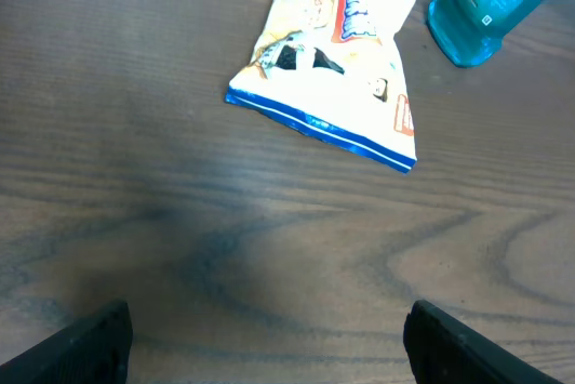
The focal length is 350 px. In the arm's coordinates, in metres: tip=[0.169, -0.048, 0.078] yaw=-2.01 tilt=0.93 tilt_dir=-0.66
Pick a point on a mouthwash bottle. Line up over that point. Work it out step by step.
Mouthwash bottle: at (469, 23)
Spot straight below the gripper: (211, 338)
Gap right in the image ≈ 0.200 m
Gap up in the image ≈ 0.256 m
Image right, in the arm's axes = (cos(yaw), sin(yaw)) = (cos(-2.01), sin(-2.01)) = (-0.425, -0.905)
Image up, in the arm's axes = (-sin(yaw), cos(yaw)) = (0.905, -0.425)
Move = gap right · image right + gap up · image up = 0.200 · (-0.425, -0.905) + 0.256 · (0.905, -0.425) = (0.147, -0.290) m
New position = tip + move = (0.169, -0.048) + (0.147, -0.290) = (0.316, -0.338) m
Length of the move = √(0.147² + (-0.290)²) = 0.325 m
Lined up before the move (within 0.02 m)? 0.325 ≥ 0.02, so no
